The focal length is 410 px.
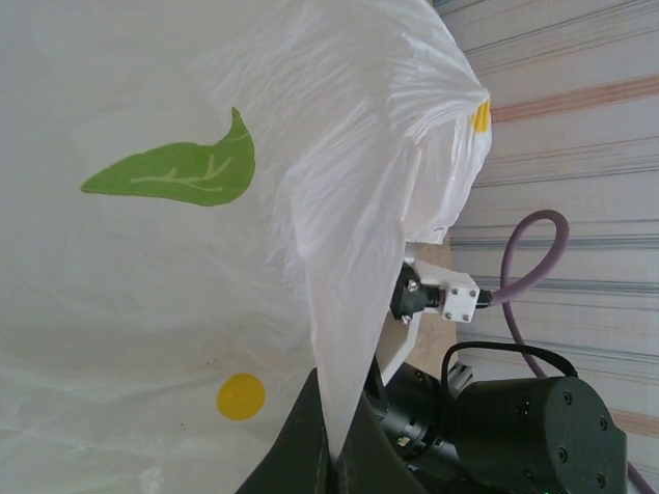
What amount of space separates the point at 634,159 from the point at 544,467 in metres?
0.585

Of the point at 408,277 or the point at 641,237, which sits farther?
the point at 641,237

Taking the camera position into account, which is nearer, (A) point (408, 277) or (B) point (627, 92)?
(A) point (408, 277)

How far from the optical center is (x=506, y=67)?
2.202 ft

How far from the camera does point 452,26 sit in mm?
709

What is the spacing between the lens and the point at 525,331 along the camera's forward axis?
0.732m

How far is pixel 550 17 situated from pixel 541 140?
0.186m

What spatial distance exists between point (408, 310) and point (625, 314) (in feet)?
2.005

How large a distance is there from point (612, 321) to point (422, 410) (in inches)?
22.37

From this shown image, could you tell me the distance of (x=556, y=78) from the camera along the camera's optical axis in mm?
632

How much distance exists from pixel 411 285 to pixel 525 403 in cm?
8.6

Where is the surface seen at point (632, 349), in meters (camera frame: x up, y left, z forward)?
(-0.162, -0.480, 0.639)

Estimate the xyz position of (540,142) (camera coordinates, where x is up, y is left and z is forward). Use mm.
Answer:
(172, -347, 663)

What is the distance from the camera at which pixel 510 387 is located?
0.220m

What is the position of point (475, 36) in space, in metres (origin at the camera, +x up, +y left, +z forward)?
(0.361, -0.252, 0.690)

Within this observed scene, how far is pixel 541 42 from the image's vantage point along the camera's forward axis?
63.5cm

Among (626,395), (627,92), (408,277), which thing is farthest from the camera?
(626,395)

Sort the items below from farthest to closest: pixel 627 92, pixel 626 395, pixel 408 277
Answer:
pixel 626 395, pixel 627 92, pixel 408 277

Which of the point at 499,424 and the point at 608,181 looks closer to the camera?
the point at 499,424

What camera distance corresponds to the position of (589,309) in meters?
0.664

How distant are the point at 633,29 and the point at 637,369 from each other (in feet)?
1.672

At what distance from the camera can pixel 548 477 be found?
186 mm

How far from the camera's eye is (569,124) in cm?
63.5
